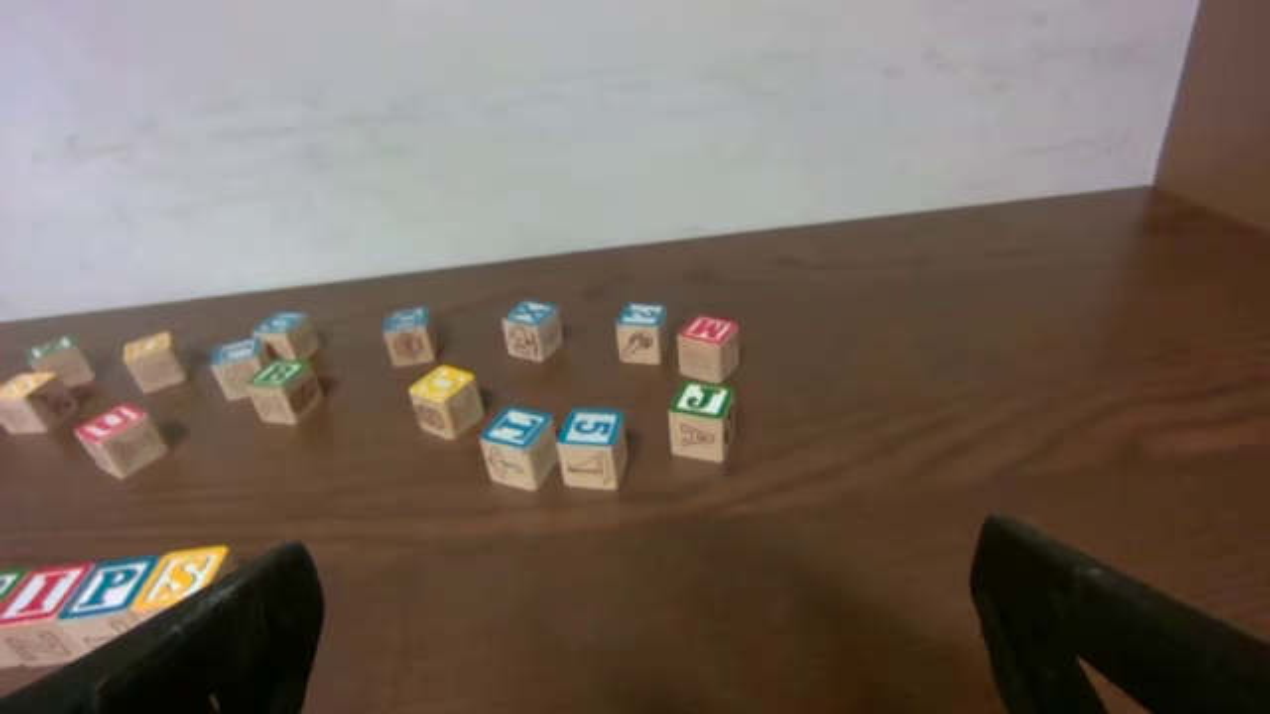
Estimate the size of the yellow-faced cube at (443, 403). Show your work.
Physical span ≈ 4.1 cm
Opposite edges: (416, 417), (477, 387)
Span in pixels = √((477 - 416)² + (417 - 387)²) = 68 px
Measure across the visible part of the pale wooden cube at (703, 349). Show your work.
Physical span ≈ 3.7 cm
Opposite edges: (679, 349), (737, 349)
Span in pixels = 737 - 679 = 58 px
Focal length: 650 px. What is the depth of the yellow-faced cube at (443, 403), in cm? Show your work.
Distance = focal length × physical span / span in pixels = 650 × 4.1 / 68 = 39.2 cm
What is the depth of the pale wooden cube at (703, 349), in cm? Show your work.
Distance = focal length × physical span / span in pixels = 650 × 3.7 / 58 = 41.5 cm
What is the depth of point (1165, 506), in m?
0.298
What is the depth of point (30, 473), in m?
0.402
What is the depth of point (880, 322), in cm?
46.1
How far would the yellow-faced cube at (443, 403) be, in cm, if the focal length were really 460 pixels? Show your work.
Distance = focal length × physical span / span in pixels = 460 × 4.1 / 68 = 27.7 cm
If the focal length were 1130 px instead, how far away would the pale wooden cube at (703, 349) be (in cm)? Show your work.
Distance = focal length × physical span / span in pixels = 1130 × 3.7 / 58 = 72.1 cm
